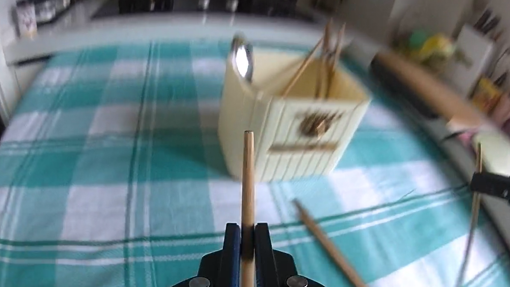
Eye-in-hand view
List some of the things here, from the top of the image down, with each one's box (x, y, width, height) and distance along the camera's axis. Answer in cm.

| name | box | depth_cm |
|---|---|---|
| metal spoon | [231, 34, 23, 50] | 31.1 |
| cream utensil holder | [218, 48, 152, 133] | 28.8 |

